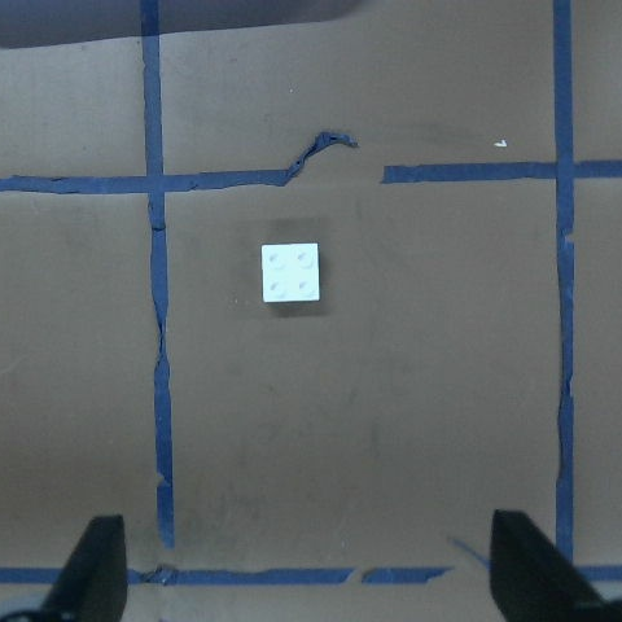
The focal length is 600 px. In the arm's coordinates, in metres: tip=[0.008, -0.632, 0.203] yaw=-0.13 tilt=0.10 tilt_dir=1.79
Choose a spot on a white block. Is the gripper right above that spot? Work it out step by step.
White block: pixel (288, 264)
Going straight down, the gripper lands at: (293, 407)
Error right in the image ≈ -0.002 m
Error up in the image ≈ 0.084 m
Image right, in the arm's axes = (cos(yaw), sin(yaw)) = (cos(-0.13), sin(-0.13)) = (0.992, -0.130)
Image up, in the arm's axes = (-sin(yaw), cos(yaw)) = (0.130, 0.992)
Move = error right × image right + error up × image up = -0.002 × (0.992, -0.130) + 0.084 × (0.130, 0.992) = (0.009, 0.084) m
Target = tip + move = (0.008, -0.632) + (0.009, 0.084) = (0.017, -0.548) m
Length of the move = √(0.009² + 0.084²) = 0.084 m
Lined up (within 0.02 m)? 0.084 ≥ 0.02, so no
